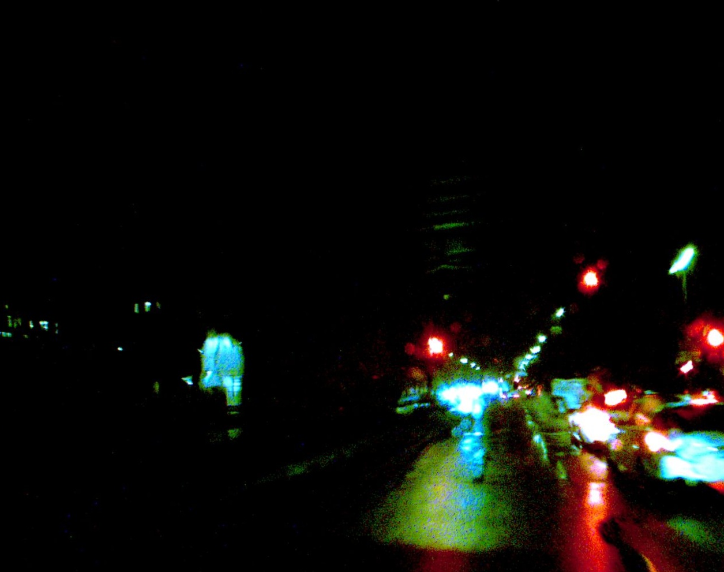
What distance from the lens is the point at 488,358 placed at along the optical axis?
182ft

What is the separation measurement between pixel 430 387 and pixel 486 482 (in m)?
14.6

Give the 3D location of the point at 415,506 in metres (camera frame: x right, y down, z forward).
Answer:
(0.65, 2.82, 7.00)

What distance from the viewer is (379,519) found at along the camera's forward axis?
21.1 feet

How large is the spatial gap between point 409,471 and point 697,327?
33531 mm

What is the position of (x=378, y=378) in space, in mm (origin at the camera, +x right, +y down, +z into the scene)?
(452, 2515, 15754)

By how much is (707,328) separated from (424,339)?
24092 millimetres

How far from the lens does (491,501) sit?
22.9 ft

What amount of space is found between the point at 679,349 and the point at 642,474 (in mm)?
33829

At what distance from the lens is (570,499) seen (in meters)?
6.81

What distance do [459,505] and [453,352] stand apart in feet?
177

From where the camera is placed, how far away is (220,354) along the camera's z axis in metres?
10.0

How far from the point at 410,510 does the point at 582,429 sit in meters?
7.90

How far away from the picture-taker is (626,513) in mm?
6034

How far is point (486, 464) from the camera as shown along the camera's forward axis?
10.3 m

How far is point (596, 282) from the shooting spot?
2239 cm

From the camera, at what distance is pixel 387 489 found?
834cm

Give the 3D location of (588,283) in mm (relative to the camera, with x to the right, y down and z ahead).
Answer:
(9276, -282, 22273)
